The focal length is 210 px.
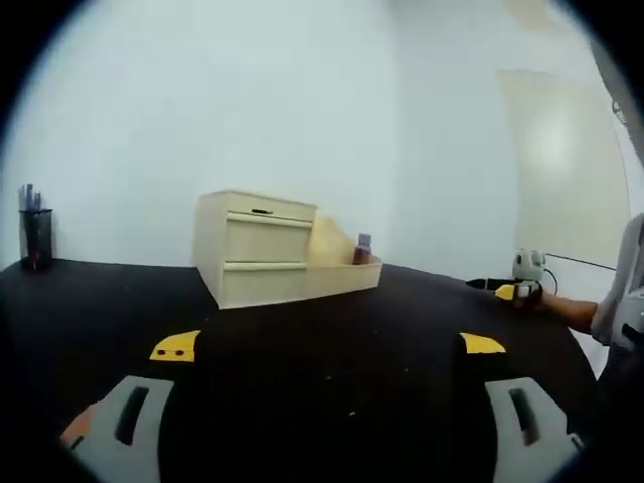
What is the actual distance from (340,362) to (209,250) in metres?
0.233

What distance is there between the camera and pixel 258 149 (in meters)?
0.440

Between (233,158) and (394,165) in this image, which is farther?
(394,165)

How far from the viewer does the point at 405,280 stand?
1.830 feet

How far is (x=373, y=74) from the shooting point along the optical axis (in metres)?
0.654

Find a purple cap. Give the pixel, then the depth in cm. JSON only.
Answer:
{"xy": [364, 239], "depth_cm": 45.9}

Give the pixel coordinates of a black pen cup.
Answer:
(35,237)

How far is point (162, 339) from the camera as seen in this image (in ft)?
0.447

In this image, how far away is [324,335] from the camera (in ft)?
0.693

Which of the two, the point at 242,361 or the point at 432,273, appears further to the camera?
the point at 432,273

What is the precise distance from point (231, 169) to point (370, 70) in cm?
69.6

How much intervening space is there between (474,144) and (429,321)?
687 mm

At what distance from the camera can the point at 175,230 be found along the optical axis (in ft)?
1.149

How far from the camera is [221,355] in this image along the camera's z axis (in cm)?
13.9

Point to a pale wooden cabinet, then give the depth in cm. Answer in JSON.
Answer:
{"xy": [257, 247], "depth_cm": 26.2}

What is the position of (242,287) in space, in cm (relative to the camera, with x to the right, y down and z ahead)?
(-10.7, 5.8, 25.3)

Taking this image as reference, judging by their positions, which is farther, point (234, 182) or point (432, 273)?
point (432, 273)

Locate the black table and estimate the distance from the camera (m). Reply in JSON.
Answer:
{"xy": [331, 311], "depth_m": 0.292}

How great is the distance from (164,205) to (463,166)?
88.8cm

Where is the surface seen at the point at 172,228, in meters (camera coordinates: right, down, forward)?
(-0.306, -0.026, 0.345)

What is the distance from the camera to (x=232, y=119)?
1.250ft
